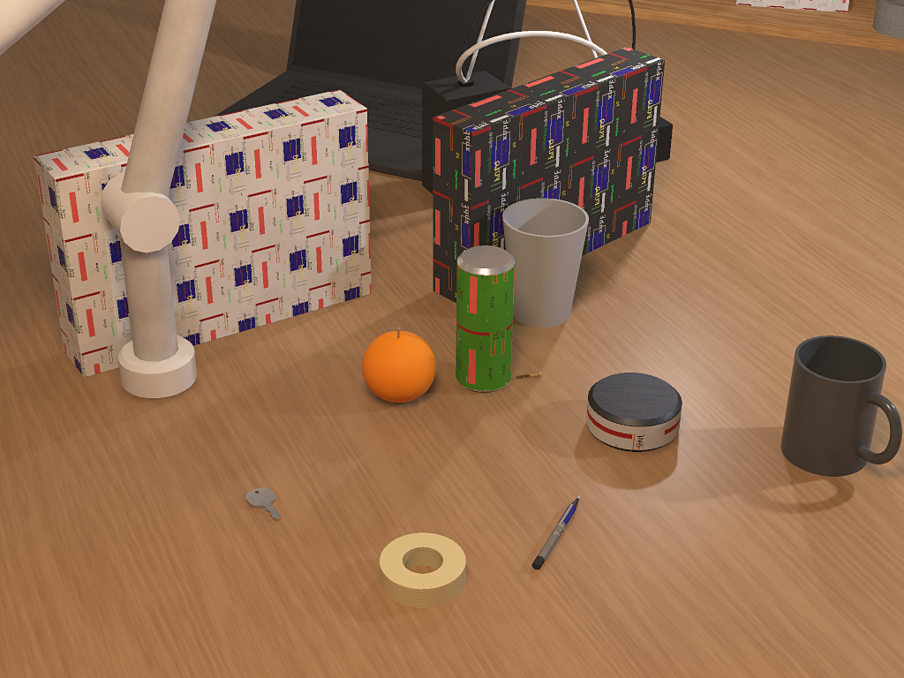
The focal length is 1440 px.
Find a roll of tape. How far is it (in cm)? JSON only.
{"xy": [427, 583], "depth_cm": 110.7}
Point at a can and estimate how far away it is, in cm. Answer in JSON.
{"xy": [634, 411], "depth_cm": 128.1}
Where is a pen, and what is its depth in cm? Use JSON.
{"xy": [555, 535], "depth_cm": 117.7}
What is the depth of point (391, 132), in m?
1.863
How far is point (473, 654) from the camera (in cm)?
106.9
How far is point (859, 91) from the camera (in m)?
2.031
